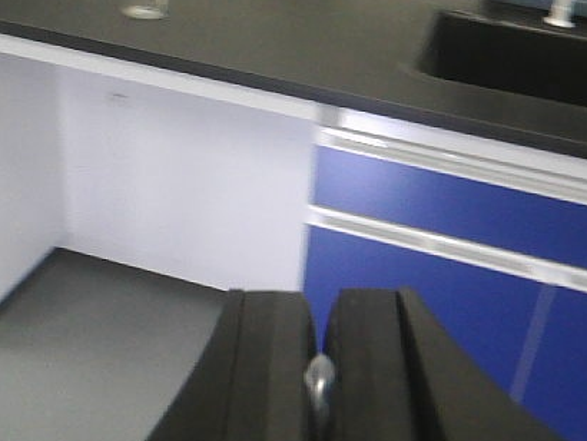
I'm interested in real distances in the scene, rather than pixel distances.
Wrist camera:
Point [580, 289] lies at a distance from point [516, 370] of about 7 in.
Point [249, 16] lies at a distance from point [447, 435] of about 48 in.
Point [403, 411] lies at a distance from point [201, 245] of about 59 in.
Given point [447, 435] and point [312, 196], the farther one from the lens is point [312, 196].
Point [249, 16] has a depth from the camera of 49 in.
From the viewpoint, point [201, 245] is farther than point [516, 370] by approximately 17 in.
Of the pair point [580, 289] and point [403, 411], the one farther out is point [580, 289].
